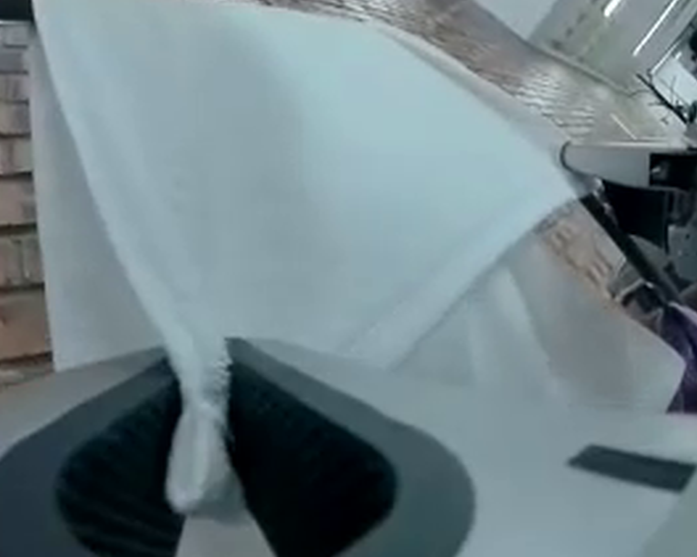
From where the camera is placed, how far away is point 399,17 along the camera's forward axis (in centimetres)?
133.9

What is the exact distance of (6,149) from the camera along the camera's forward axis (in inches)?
11.46

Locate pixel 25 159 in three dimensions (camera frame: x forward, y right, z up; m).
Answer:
(0.302, -0.321, 0.102)

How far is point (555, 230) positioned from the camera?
3.111 ft

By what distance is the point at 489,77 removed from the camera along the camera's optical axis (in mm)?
1462

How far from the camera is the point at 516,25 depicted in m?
2.992

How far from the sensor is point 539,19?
113.27 inches

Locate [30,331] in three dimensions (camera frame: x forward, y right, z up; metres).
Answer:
(0.261, -0.241, -0.060)

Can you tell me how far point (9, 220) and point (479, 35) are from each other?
2339mm

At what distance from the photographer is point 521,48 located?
250.4 centimetres

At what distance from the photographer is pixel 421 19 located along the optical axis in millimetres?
1480

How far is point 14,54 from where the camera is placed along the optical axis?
13.11 inches

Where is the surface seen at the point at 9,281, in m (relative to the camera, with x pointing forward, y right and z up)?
(0.260, -0.272, -0.023)
